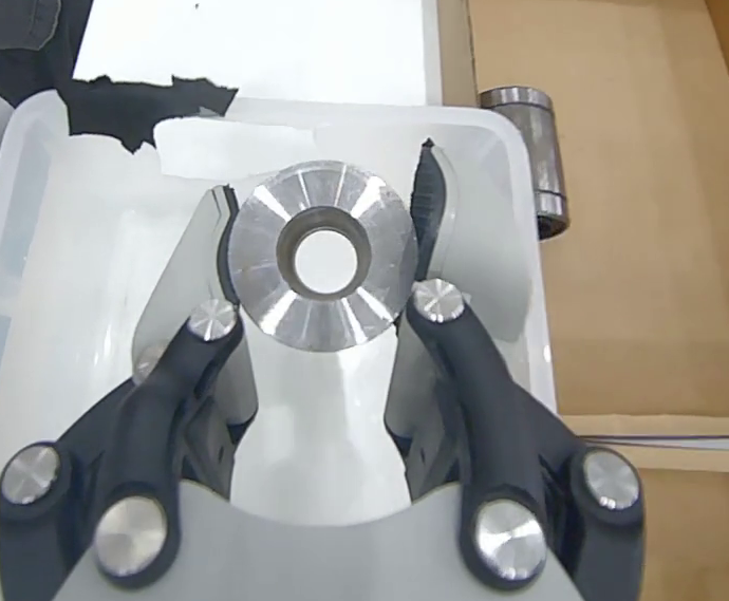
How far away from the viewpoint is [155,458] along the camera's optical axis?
2.81 inches

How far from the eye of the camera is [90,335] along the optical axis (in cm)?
25.3

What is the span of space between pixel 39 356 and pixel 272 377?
0.114m

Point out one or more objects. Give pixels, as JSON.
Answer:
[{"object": "cylinder", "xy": [534, 157]}, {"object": "clear plastic bin", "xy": [3, 243]}, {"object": "silver metal ring", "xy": [324, 256]}]

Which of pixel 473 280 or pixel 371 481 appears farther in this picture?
pixel 371 481

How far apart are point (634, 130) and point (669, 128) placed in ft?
0.081

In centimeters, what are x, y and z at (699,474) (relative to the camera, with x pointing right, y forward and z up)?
(16.6, 27.0, -8.6)

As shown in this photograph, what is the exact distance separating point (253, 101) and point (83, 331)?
5.95 inches

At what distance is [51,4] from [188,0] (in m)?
0.156

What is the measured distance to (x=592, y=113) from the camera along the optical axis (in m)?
0.302

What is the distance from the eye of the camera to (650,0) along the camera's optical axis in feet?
1.057

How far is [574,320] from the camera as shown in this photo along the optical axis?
0.279 meters

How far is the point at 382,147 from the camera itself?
206mm

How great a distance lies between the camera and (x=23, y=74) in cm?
44.5

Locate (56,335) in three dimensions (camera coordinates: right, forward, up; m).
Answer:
(-0.153, 0.250, -0.018)

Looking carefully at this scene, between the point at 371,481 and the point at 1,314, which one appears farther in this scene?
the point at 371,481

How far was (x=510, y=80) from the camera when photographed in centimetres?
30.0

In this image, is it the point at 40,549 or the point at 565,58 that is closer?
the point at 40,549
